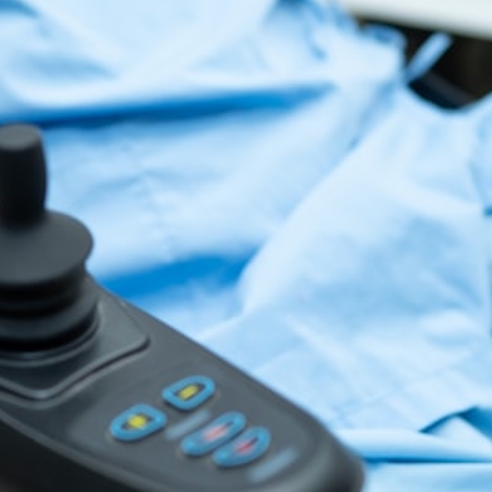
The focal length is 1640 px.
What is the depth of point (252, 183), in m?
0.776
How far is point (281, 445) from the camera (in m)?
0.477
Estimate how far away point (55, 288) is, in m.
0.492
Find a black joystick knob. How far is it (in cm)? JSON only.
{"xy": [24, 256], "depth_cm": 48.9}
